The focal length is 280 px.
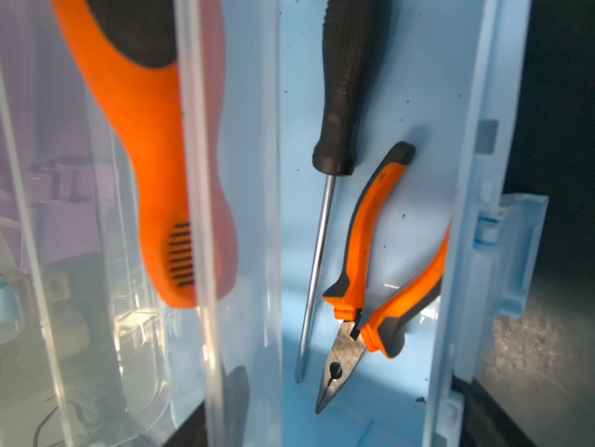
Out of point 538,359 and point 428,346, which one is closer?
point 538,359

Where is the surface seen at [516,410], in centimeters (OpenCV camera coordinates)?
(10.6, 8.5, 12.3)

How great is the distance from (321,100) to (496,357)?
158 mm

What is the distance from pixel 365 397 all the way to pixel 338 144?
14.9cm

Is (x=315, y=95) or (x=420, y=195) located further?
(x=315, y=95)

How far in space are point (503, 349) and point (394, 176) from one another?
0.094 m

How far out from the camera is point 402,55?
133 millimetres

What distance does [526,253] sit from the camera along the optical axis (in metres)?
0.109

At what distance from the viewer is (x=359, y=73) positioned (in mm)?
133

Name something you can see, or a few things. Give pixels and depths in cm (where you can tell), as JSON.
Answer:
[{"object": "black screwdriver", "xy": [340, 85], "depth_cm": 13.7}, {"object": "orange screwdriver", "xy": [158, 151]}]

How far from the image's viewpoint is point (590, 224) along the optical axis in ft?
0.321

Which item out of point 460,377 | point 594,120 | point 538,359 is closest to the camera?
point 460,377

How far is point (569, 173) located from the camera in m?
0.100

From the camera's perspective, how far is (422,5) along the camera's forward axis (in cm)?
12.4

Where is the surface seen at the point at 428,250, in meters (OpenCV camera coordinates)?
(0.069, 0.013, 0.139)

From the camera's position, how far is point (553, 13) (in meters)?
0.098

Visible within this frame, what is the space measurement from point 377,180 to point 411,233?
3.3 cm

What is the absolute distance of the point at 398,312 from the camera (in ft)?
0.467
